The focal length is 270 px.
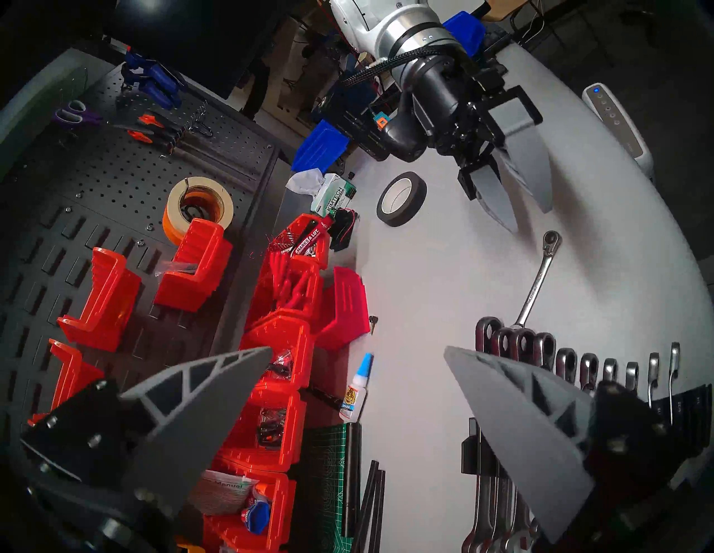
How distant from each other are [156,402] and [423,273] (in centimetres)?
39.5

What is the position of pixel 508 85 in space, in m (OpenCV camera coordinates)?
(0.275, -0.345, 0.425)

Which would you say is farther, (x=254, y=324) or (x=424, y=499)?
(x=254, y=324)

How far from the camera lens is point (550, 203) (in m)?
0.18

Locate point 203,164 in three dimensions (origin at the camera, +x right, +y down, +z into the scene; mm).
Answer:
(-363, -271, 604)

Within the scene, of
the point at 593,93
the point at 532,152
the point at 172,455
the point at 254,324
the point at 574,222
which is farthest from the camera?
the point at 593,93

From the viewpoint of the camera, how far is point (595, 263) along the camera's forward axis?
239 mm

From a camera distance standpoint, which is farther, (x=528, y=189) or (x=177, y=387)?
(x=528, y=189)

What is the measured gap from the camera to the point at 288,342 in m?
0.46

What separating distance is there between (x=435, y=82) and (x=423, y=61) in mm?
26

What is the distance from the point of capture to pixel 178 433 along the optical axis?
6.1 centimetres

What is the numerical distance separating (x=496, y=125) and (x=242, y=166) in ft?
2.23

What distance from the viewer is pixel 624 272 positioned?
0.21 meters

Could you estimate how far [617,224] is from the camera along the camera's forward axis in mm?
230

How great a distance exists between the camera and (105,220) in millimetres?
427

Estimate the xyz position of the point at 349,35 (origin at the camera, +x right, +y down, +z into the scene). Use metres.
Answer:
(-0.007, -0.277, 0.271)

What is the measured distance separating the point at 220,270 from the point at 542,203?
0.41 metres

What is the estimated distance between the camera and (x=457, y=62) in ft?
0.68

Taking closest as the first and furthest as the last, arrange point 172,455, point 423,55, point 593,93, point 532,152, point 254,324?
point 172,455, point 532,152, point 423,55, point 254,324, point 593,93

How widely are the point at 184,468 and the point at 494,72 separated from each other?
262 millimetres

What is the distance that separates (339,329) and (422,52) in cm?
37.9

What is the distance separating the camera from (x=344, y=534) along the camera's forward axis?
0.30 meters

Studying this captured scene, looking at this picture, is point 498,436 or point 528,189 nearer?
point 498,436
